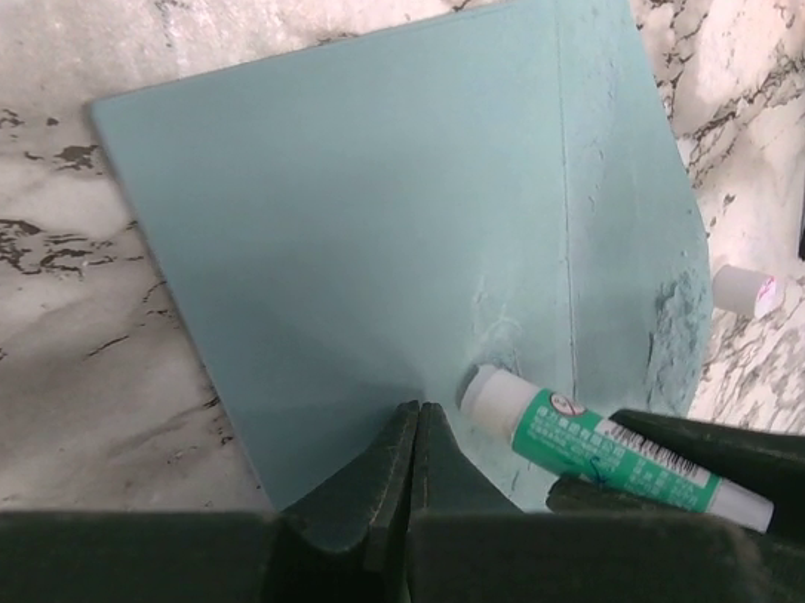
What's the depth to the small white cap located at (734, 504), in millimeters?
It's about 130 mm away.
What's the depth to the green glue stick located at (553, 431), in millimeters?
It's about 147 mm away.
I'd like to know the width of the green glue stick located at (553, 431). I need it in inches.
Approximately 0.6 in.
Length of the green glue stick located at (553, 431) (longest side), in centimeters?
I'd put the green glue stick located at (553, 431) at 7.4 cm.
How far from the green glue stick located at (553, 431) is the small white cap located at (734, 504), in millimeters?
44 mm
